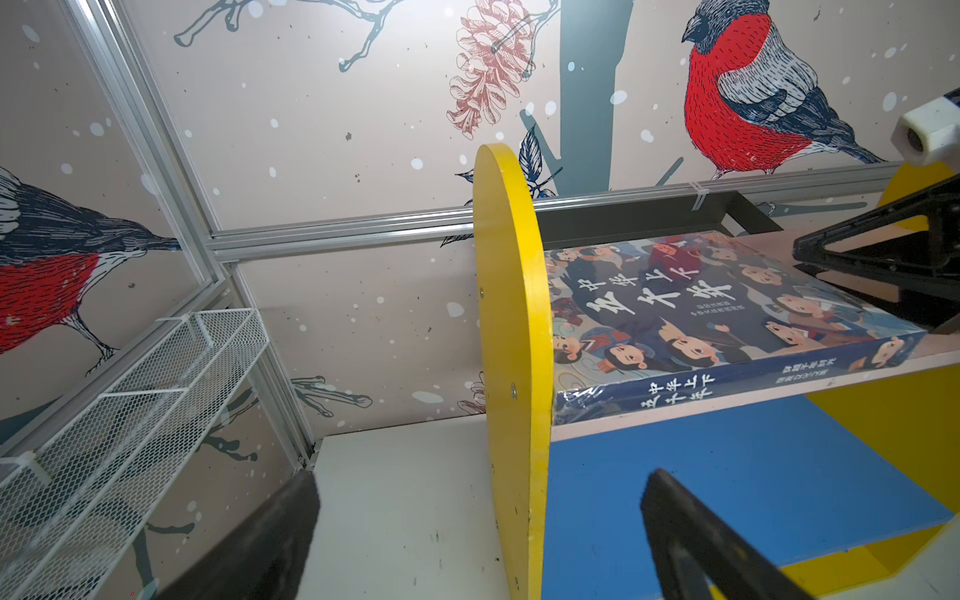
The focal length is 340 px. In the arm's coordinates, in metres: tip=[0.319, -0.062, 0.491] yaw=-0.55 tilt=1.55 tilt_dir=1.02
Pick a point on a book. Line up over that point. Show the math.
Book: at (685, 319)
Spot straight below the gripper: (483, 571)
Offset right in the picture ≈ 0.138 m
Offset up in the picture ≈ 0.130 m
Picture right, in the arm's axes = (cos(yaw), sin(yaw)) = (cos(-0.55), sin(-0.55)) = (0.853, -0.523)
Picture up, in the arm's axes = (-sin(yaw), cos(yaw)) = (0.523, 0.853)
Move = offset right · picture right + offset up · picture up = 0.138 · (0.853, -0.523) + 0.130 · (0.523, 0.853) = (0.186, 0.039) m
Target = tip + move = (0.319, -0.062) + (0.186, 0.039) = (0.505, -0.023) m
Length of the move = √(0.186² + 0.039²) = 0.190 m
Lined up to begin with (within 0.02 m)? 0.190 ≥ 0.02, so no
